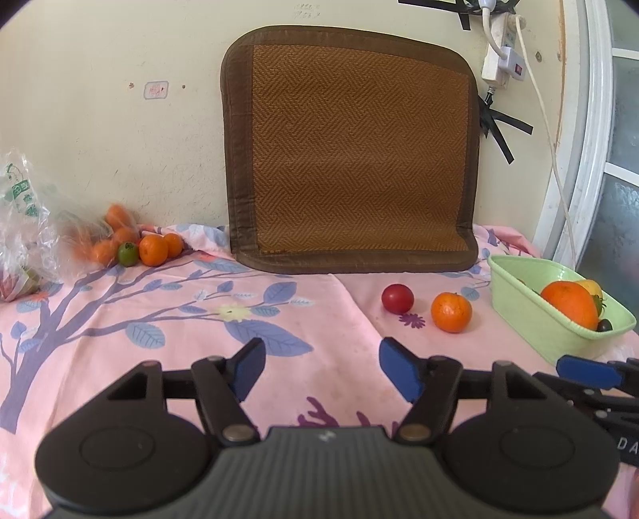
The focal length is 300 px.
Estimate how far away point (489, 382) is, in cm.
8.0
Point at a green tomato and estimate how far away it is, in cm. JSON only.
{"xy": [127, 253], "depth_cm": 28.4}
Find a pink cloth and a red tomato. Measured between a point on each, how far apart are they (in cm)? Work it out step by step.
Pink cloth: pixel (92, 321), depth ≈ 18.9 cm
Red tomato: pixel (398, 300), depth ≈ 26.0 cm
Gap in the image plane ≈ 26.0 cm
Depth gap = 26.0 - 18.9 = 7.1 cm
Distance = √(gap in the image plane² + depth gap²) = √(26.0² + 7.1²) = 27.0 cm
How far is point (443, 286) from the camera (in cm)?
33.8
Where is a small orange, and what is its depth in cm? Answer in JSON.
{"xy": [154, 247], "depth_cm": 29.8}
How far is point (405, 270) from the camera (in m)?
0.377
